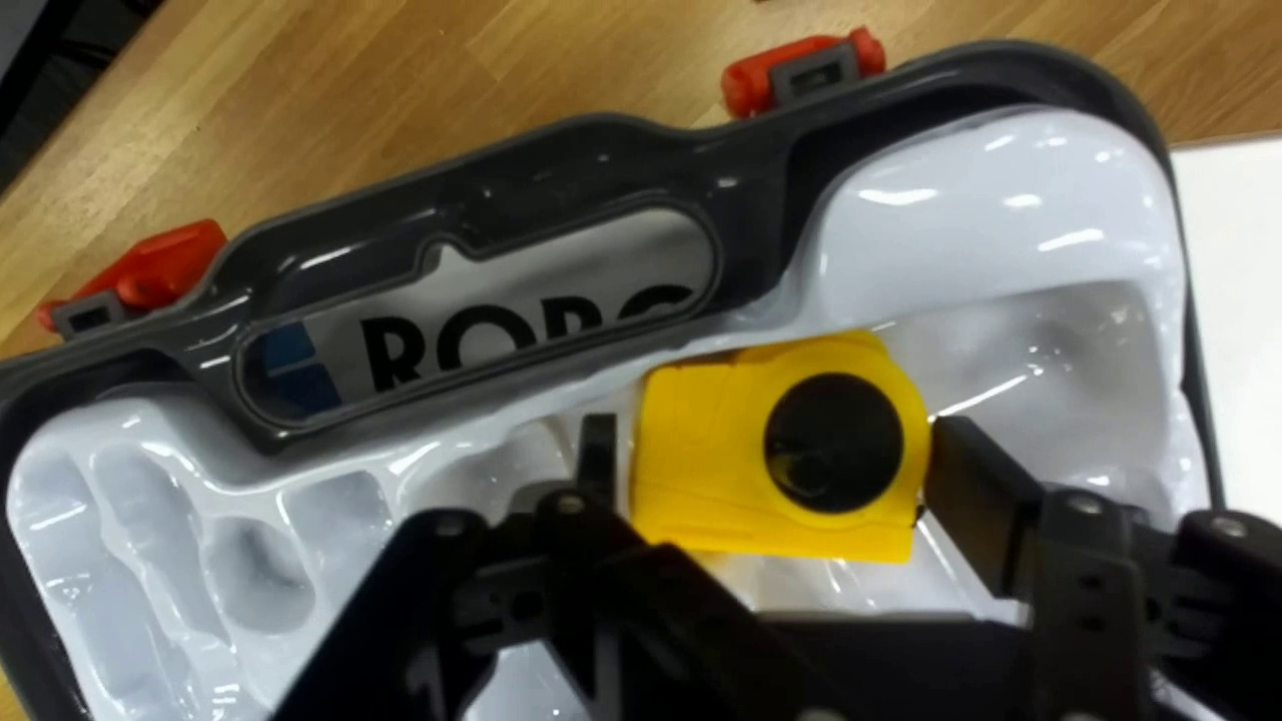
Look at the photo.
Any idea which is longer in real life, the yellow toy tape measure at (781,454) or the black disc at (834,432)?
the yellow toy tape measure

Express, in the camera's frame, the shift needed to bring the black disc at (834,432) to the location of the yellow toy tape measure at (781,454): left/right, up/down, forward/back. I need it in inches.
0.4 inches to the left; 0.2 inches down; 0.1 inches forward

